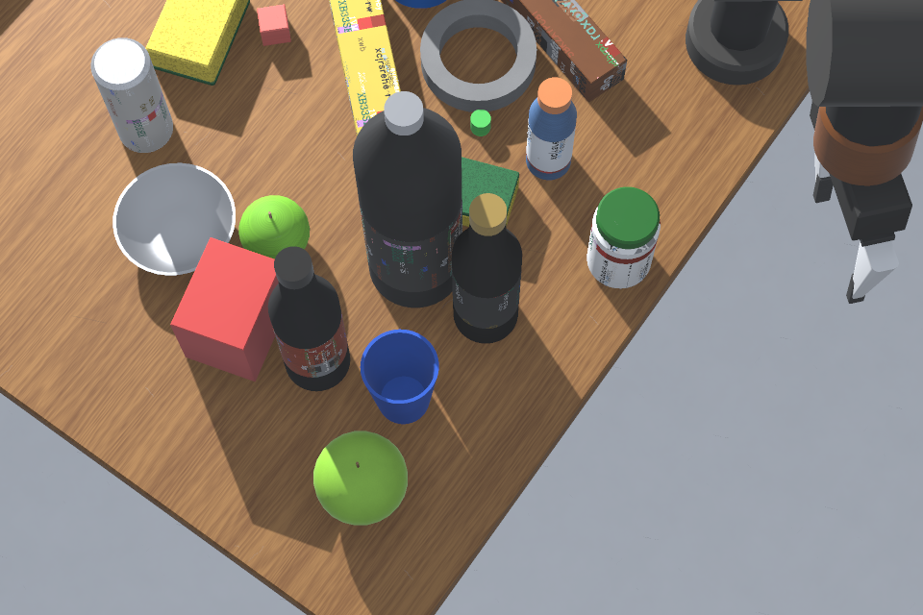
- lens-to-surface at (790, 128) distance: 2.7 meters
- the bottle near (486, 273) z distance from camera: 1.4 meters
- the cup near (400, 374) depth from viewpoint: 1.5 meters
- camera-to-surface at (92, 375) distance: 1.5 meters
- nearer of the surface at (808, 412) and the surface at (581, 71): the surface at (581, 71)
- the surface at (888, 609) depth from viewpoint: 2.4 meters
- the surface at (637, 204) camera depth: 1.5 meters
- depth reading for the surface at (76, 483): 2.5 meters
